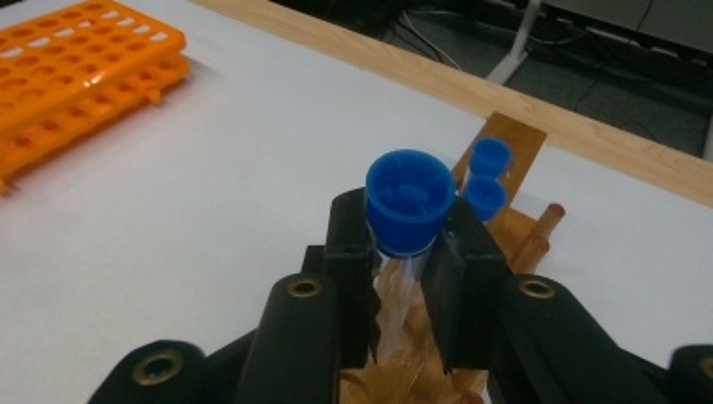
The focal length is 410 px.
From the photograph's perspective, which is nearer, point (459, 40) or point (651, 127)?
point (651, 127)

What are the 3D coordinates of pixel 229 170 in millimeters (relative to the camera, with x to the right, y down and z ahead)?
(-101, -25, 326)

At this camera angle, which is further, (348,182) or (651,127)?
(651,127)

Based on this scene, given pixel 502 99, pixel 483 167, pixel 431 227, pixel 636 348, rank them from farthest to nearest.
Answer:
pixel 502 99
pixel 636 348
pixel 483 167
pixel 431 227

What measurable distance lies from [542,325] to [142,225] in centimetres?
28.8

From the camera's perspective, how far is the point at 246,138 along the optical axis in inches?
13.84

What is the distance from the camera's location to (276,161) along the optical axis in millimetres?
337

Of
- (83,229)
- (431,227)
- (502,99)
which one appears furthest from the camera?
(502,99)

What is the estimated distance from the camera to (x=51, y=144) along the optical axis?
1.011 feet

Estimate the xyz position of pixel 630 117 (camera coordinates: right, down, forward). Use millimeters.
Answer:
(998, -305, 1483)

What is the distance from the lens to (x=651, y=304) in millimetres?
271

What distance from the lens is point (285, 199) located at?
31.0 cm

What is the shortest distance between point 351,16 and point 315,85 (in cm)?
135.8

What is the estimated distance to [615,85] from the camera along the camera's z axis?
5.294 ft

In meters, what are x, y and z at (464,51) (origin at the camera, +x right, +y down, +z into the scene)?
(0.451, -0.624, 1.704)

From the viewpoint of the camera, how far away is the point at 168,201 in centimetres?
30.3

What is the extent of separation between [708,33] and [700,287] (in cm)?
147.2

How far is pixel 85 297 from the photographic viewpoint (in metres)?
0.250

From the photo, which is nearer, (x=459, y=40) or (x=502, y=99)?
(x=502, y=99)

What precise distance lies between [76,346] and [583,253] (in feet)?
1.090

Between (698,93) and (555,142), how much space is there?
170.8 centimetres

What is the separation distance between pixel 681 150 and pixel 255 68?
5.079 ft

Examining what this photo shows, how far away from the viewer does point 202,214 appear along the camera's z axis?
29.7 centimetres
